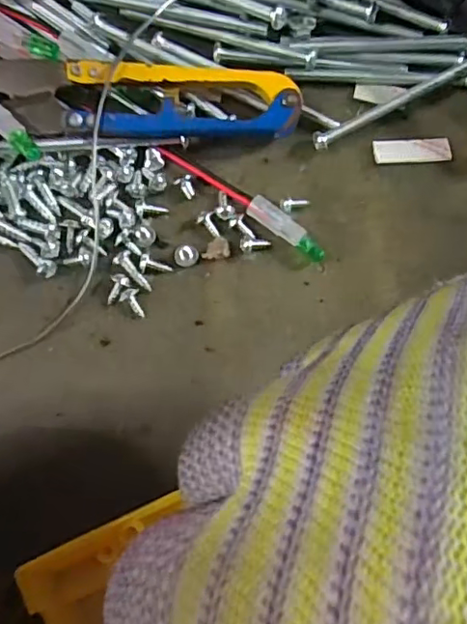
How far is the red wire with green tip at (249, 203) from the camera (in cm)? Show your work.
Edge pixels: (163, 148), (323, 260)
Physical span ≈ 5.9 cm
Apparent span = sqrt((323 - 163)^2 + (260 - 148)^2) = 195 px
Focal length ≈ 570 px
Distance = focal length * physical span / apparent span = 570 * 5.9 / 195 = 17.2 cm
